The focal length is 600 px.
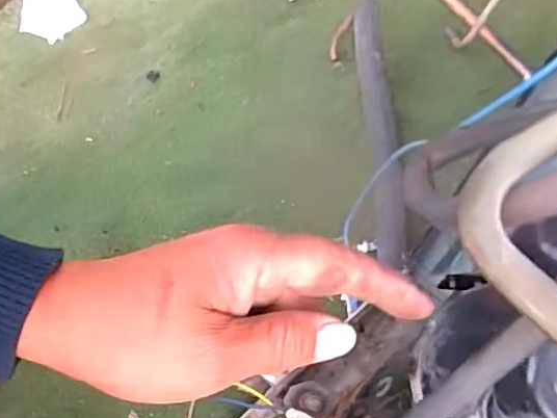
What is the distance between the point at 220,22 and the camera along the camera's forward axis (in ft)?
2.77

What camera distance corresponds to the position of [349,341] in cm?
26.5

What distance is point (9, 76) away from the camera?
746 mm

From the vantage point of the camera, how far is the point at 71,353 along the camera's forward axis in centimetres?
23.2

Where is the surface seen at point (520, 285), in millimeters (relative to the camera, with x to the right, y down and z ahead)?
(66, 23, 188)

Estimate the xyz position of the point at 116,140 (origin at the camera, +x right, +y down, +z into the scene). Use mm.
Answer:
(-193, -80, 713)

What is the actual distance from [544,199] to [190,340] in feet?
0.41

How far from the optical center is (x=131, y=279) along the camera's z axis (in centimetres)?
23.6

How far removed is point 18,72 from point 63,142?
131 mm

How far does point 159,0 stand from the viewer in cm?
85.9

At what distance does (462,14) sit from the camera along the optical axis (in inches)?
34.81

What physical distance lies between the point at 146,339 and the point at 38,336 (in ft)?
0.15

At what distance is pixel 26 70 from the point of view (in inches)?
29.71

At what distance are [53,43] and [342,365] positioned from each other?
0.56 meters

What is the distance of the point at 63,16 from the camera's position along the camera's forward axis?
81.8 cm

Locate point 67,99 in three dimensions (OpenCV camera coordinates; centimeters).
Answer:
(-26.2, -13.5, 73.9)

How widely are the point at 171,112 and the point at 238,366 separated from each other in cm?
55.2
